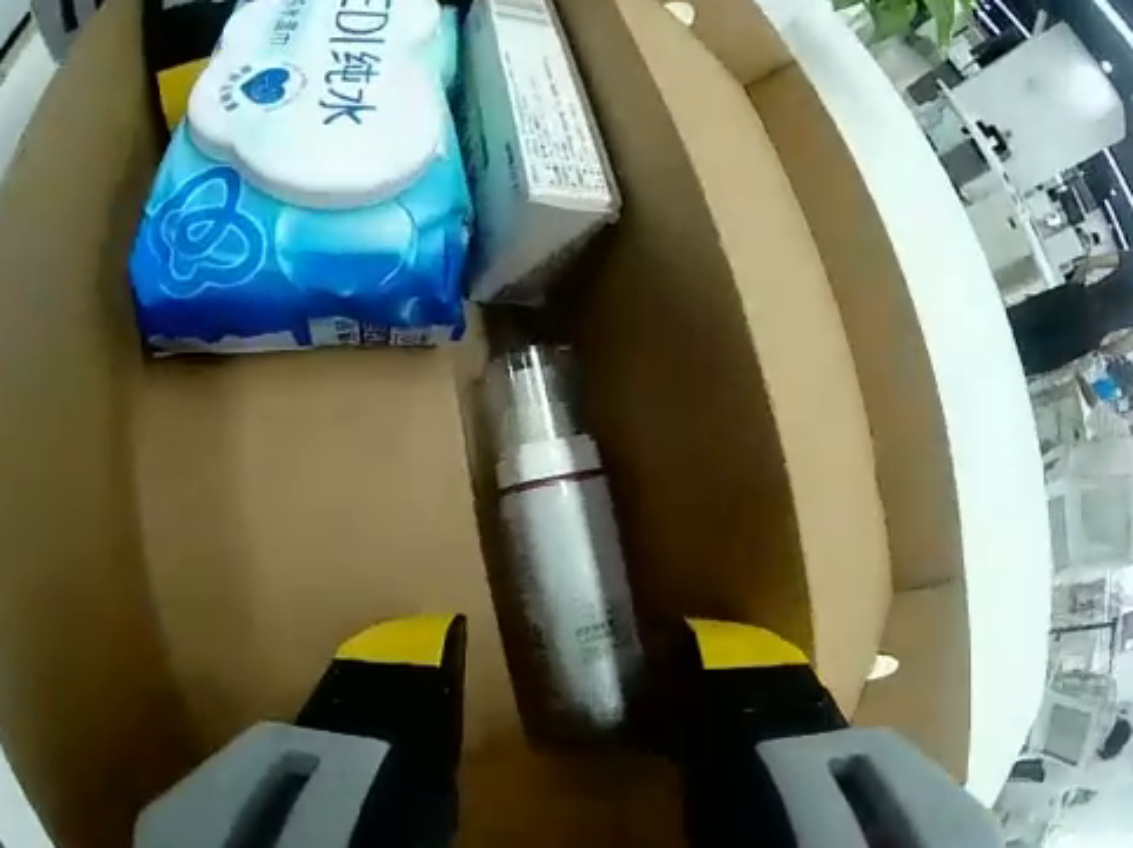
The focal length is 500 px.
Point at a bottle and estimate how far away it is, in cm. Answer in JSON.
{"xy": [567, 569], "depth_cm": 12.9}
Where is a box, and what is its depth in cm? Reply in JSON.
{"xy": [534, 158], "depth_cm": 11.7}
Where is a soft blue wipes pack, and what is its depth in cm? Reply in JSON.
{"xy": [306, 224], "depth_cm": 10.0}
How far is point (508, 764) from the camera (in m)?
0.121
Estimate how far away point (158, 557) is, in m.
0.104
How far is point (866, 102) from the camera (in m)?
0.503
